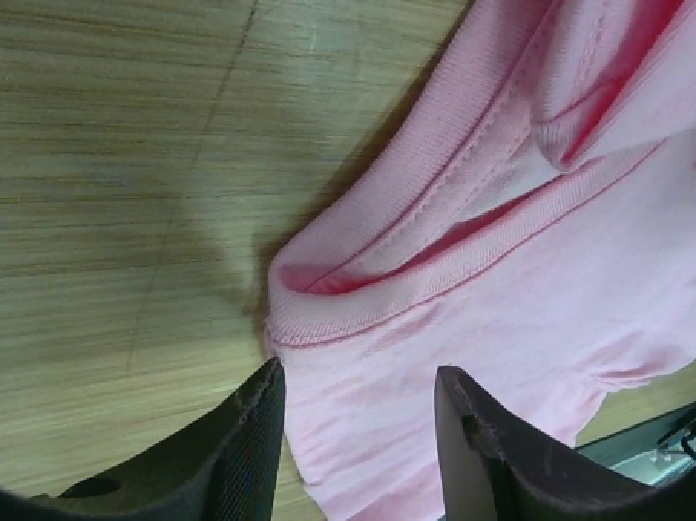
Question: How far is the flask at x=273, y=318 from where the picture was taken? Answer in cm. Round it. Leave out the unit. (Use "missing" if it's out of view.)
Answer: missing

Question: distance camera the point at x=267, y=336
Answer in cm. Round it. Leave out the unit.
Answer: 15

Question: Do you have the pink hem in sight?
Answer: yes

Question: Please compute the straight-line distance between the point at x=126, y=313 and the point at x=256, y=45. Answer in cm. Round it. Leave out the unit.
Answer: 6

